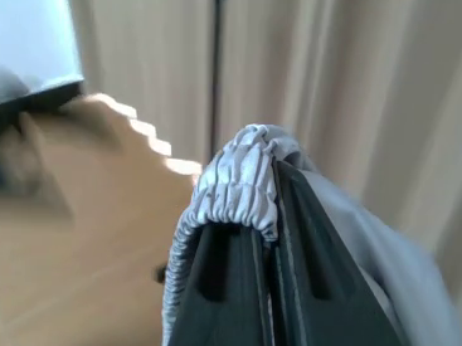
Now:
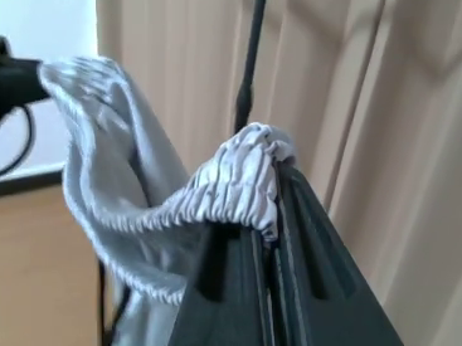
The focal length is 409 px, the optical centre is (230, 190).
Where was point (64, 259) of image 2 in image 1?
[61, 175]
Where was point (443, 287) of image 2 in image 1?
[428, 127]
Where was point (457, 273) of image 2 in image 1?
[440, 110]
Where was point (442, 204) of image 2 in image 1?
[424, 41]
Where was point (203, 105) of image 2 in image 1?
out of view
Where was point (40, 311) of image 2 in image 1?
[47, 222]
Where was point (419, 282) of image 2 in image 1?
[405, 127]
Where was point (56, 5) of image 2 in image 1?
out of view
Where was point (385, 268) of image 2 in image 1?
[373, 119]
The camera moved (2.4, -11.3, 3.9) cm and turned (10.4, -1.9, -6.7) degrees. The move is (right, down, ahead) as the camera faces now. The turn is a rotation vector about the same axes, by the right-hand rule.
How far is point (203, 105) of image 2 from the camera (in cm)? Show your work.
In image 1: out of view, so can't triangulate
Depth by eye ≈ 121.9 cm
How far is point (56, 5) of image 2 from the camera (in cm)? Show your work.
In image 1: out of view, so can't triangulate
Depth by eye ≈ 171.5 cm
